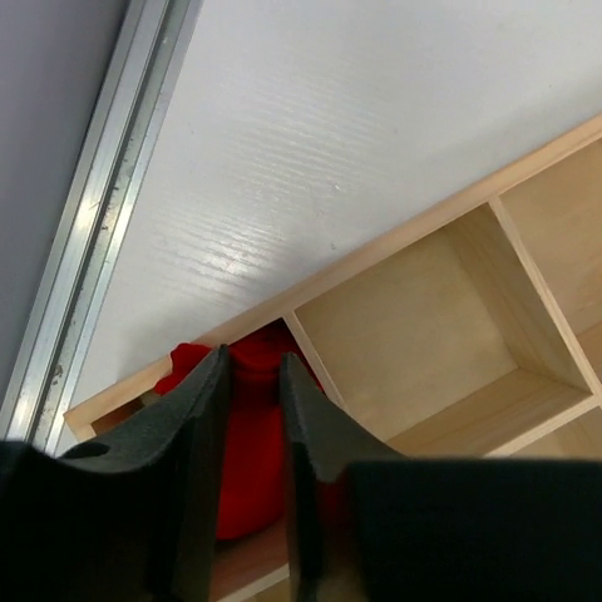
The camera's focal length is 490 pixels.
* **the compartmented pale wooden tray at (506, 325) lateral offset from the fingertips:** 98 millimeters to the right
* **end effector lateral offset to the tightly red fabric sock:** 1 millimeter to the left
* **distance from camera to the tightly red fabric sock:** 165 millimeters
